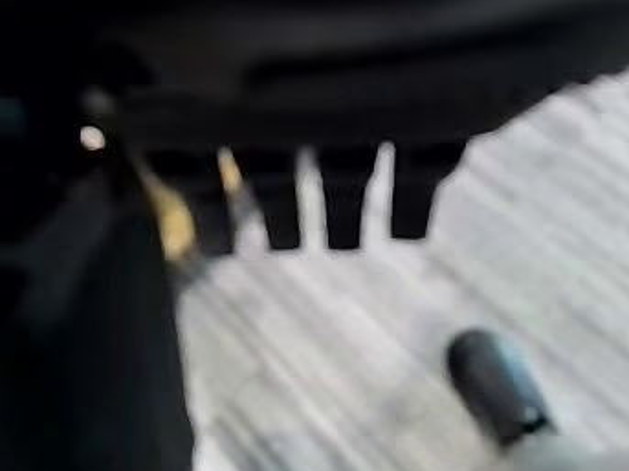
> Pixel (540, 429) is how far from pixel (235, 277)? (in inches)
Straight line: 14.4 inches.
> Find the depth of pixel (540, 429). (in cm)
About 47.2 centimeters.
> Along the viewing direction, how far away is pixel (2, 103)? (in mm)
Maybe 63 millimeters.
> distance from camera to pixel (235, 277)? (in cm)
The depth is 65.6 centimeters.
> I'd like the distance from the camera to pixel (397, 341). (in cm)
56.5 centimeters or so.
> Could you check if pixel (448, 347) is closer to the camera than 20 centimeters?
No.
